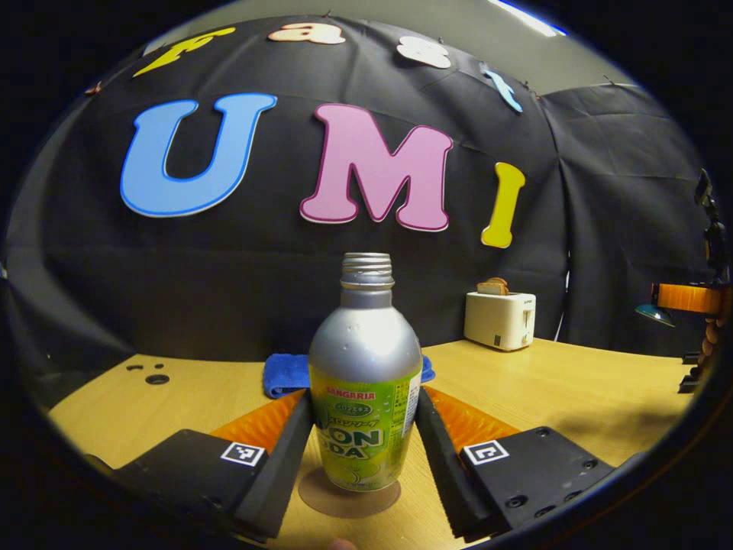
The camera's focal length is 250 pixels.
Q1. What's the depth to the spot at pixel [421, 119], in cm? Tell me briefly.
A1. From the viewpoint of this photo, the spot at pixel [421, 119] is 49.9 centimetres away.

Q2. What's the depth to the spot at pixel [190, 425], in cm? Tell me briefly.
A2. From the viewpoint of this photo, the spot at pixel [190, 425] is 19.3 centimetres away.

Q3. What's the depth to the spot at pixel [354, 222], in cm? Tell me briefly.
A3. From the viewpoint of this photo, the spot at pixel [354, 222] is 48.3 centimetres away.

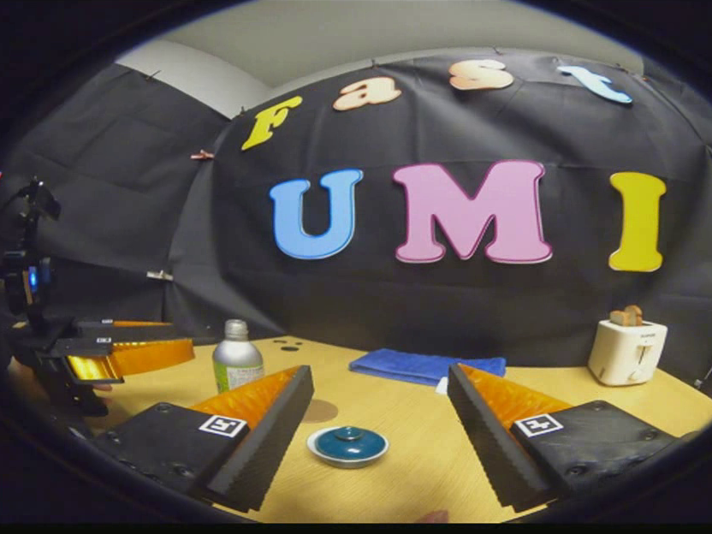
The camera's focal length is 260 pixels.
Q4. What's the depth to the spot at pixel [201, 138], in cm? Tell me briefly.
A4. From the viewpoint of this photo, the spot at pixel [201, 138] is 66.7 centimetres away.

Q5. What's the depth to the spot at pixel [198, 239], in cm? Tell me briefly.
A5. From the viewpoint of this photo, the spot at pixel [198, 239] is 73.9 centimetres away.

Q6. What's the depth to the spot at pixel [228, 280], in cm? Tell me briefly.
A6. From the viewpoint of this photo, the spot at pixel [228, 280] is 81.7 centimetres away.

